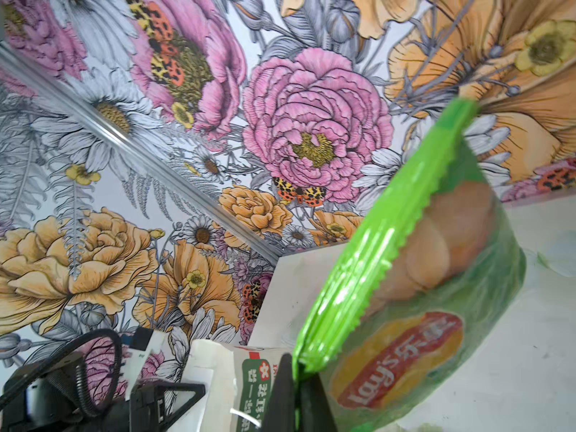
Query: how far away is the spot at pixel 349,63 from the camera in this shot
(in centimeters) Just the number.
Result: 41.0
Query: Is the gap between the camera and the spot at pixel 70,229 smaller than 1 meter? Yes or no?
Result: Yes
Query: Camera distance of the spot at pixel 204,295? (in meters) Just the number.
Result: 0.821
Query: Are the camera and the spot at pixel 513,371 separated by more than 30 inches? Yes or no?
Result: No
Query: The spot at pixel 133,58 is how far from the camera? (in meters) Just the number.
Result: 0.559
